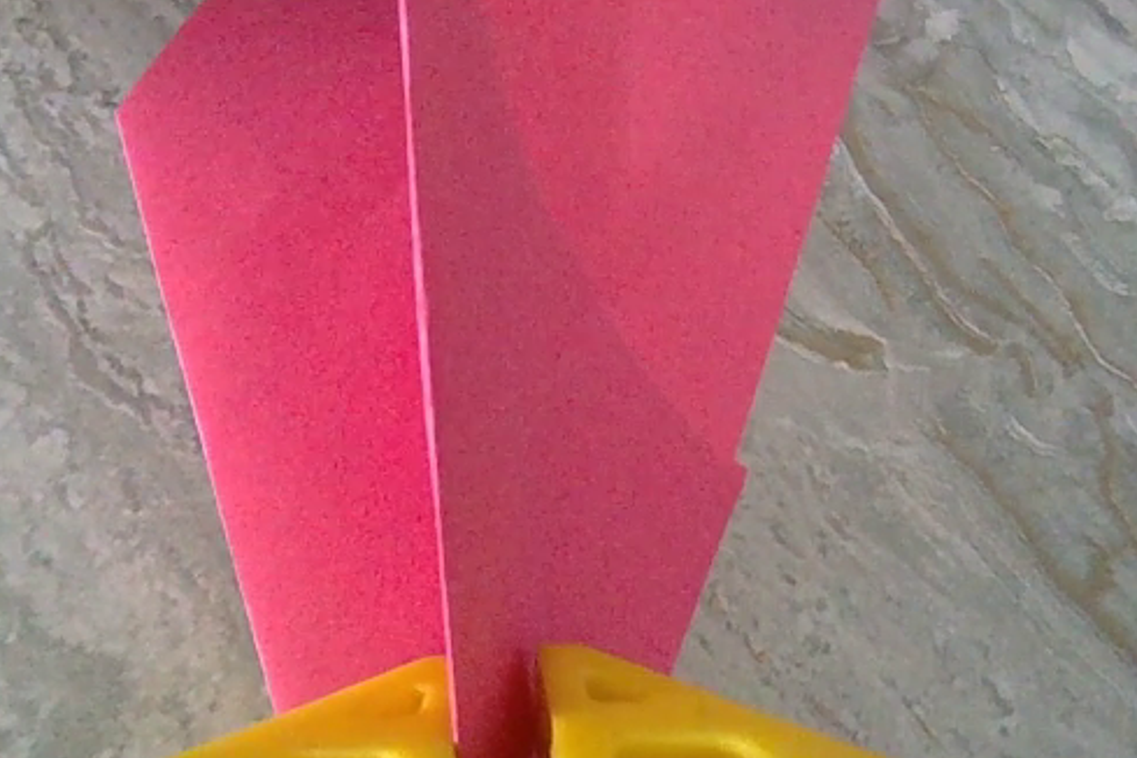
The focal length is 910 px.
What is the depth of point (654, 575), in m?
0.109
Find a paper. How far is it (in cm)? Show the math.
Location: (612, 38)
Edges: (141, 201), (759, 374)
Size in the image = √((759 - 141)² + (374 - 201)²) = 642 px
True size ≈ 8.6 cm
Distance = focal length × true size / size in the image = 910 × 8.6 / 642 = 12.2 cm
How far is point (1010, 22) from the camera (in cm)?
16.6
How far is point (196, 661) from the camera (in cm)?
10.0
